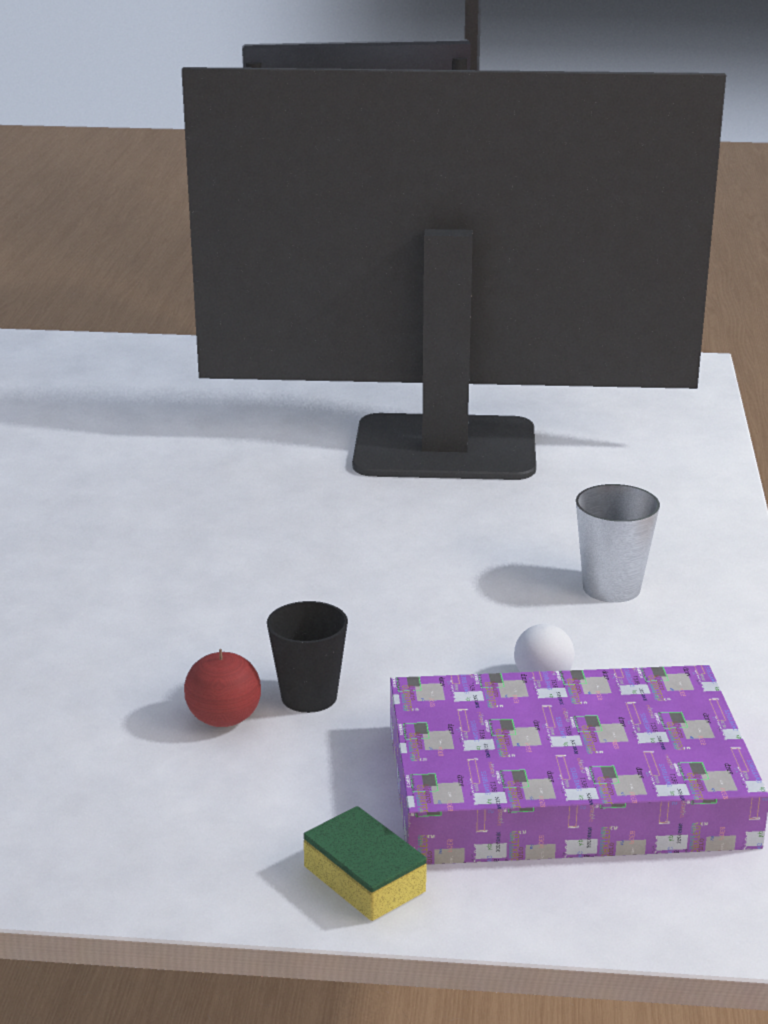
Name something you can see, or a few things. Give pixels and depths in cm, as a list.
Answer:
- monitor [451, 240]: 189.3 cm
- ball [543, 649]: 154.2 cm

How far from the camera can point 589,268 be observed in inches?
75.83

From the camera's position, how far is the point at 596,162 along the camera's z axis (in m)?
1.87

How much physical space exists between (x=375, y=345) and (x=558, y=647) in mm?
573

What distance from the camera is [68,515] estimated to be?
188.7 cm

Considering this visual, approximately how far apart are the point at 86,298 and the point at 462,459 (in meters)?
2.53

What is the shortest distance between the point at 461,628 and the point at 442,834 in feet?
1.21

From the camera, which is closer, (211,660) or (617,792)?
(617,792)

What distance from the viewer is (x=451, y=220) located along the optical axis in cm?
191.0

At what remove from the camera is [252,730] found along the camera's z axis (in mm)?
1508

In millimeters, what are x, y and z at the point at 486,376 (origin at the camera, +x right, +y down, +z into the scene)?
(123, -162, 1995)

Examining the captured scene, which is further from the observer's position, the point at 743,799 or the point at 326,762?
the point at 326,762

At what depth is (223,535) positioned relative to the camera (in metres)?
1.84

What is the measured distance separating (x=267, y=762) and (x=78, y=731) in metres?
0.18

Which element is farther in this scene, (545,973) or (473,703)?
(473,703)

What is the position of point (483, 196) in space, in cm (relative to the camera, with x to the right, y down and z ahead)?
(11.3, -35.9, 189.5)

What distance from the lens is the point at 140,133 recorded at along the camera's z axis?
583.3 cm

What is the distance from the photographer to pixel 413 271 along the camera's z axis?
1.94 meters
